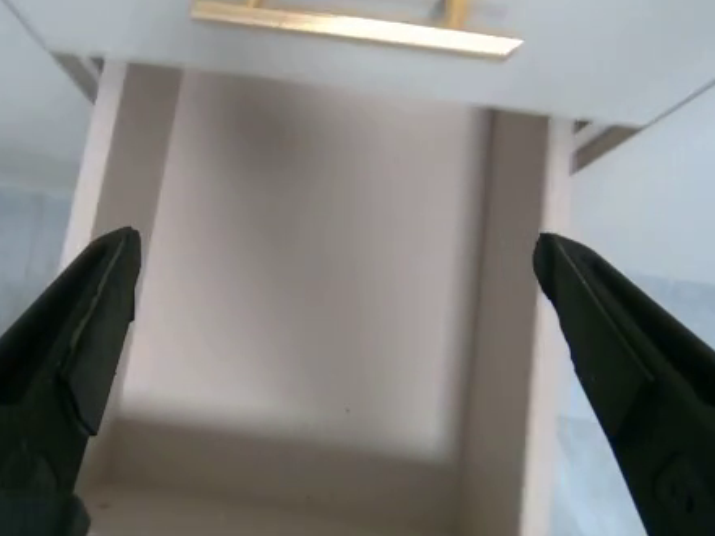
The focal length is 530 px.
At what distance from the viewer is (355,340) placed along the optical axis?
51.0 cm

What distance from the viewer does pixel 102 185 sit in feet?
1.194

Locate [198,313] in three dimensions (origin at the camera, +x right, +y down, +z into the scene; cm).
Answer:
(-15.4, 4.4, 50.4)

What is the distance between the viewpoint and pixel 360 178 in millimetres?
510

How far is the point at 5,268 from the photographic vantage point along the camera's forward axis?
0.808 metres

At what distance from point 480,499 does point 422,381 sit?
0.110 m

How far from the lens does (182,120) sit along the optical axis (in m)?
0.495

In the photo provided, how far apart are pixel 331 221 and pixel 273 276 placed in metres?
0.078

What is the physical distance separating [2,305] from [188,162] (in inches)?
21.00

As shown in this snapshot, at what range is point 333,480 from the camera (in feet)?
1.642

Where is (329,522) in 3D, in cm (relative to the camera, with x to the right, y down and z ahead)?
(-2.6, 23.5, 49.2)

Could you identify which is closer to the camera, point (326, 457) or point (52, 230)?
point (326, 457)

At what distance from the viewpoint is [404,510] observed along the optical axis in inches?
19.81

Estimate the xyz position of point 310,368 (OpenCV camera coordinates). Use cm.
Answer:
(-4.5, 9.6, 50.7)

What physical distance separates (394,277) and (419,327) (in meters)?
0.052

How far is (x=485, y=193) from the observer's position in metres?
0.508

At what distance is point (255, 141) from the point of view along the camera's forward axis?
19.83 inches

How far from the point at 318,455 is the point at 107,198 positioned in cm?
29.8

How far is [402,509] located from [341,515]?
2.27 inches

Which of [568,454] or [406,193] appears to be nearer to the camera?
[406,193]
